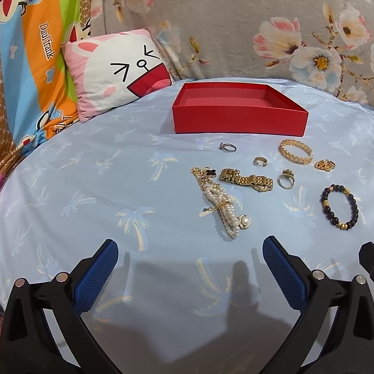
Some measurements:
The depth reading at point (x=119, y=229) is 6.3 in.
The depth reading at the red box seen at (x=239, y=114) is 10.3 in.
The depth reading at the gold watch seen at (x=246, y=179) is 7.5 in.
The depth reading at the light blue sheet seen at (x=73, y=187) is 8.4 in.
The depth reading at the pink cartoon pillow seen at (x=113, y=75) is 16.8 in.
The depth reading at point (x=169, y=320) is 3.8 in.
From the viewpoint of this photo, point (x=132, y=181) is 8.3 in away.
